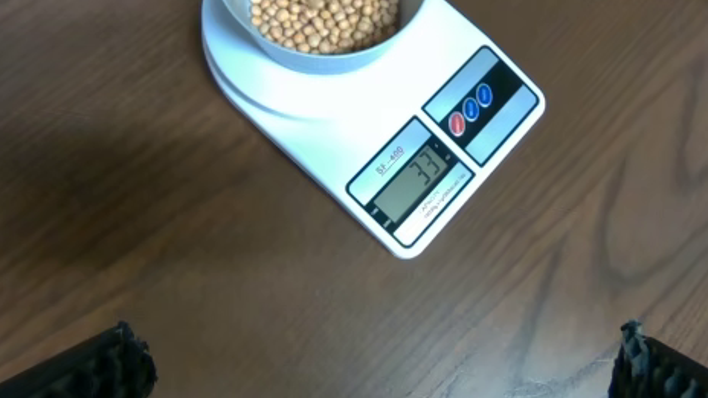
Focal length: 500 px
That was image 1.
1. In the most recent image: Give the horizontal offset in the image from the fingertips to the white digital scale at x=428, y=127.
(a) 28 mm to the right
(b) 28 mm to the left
(a)
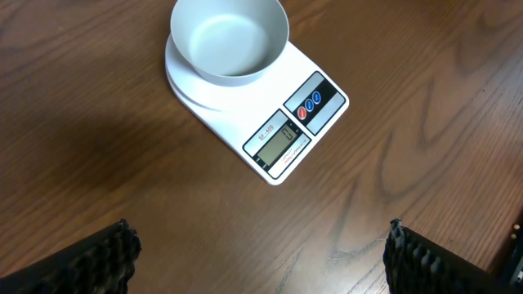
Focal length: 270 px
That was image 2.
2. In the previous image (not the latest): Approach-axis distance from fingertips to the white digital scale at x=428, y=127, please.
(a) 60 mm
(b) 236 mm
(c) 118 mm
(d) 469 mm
(b)
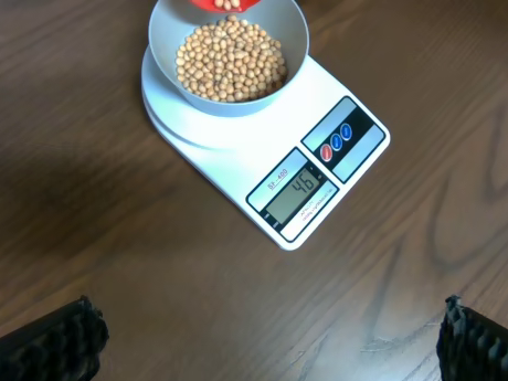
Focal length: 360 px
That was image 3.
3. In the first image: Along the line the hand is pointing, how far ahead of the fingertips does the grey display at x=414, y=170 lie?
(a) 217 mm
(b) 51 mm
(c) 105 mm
(a)
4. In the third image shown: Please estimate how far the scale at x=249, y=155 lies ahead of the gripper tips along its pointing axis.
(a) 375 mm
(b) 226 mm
(b)
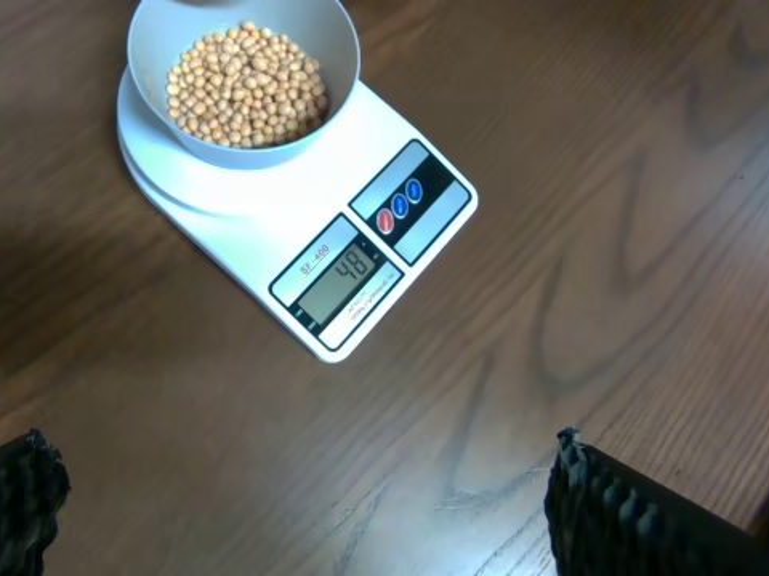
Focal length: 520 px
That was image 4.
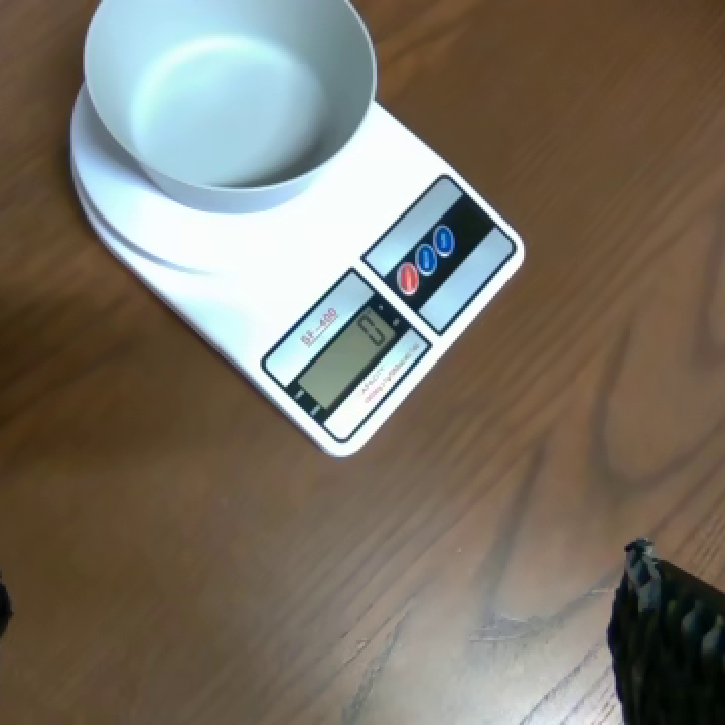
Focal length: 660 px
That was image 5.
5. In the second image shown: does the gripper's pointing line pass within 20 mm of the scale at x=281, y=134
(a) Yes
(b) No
(b)
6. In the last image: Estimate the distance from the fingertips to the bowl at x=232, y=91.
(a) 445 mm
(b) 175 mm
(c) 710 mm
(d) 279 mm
(d)
